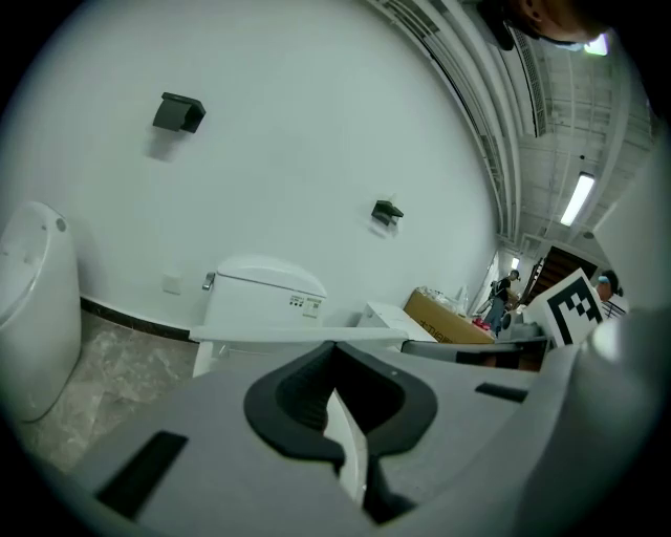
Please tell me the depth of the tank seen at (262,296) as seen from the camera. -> The tank seen at (262,296) sits about 17.9 inches away.
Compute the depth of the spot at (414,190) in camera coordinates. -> The camera is 40.2 inches from the spot at (414,190).
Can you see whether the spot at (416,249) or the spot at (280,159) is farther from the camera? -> The spot at (416,249) sits farther back.
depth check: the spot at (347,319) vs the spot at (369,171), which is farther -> It's the spot at (347,319).
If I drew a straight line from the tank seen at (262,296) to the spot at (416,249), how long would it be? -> It comes to 48.8 inches.
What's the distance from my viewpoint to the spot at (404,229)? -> It's about 43.2 inches away.
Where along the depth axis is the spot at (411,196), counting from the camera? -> Looks like 40.4 inches.
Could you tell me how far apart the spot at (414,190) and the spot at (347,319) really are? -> approx 42.3 inches
